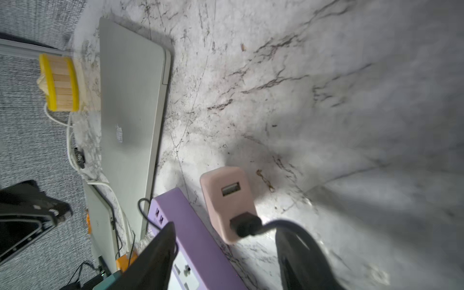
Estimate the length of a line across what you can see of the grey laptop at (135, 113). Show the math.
True span ≈ 29.5 cm
Edges: (134, 33), (137, 235)
Span in pixels = sqrt((137 - 134)^2 + (235 - 33)^2) = 202 px
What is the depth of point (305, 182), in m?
0.106
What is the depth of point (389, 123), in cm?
7.8
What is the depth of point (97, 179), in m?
0.493
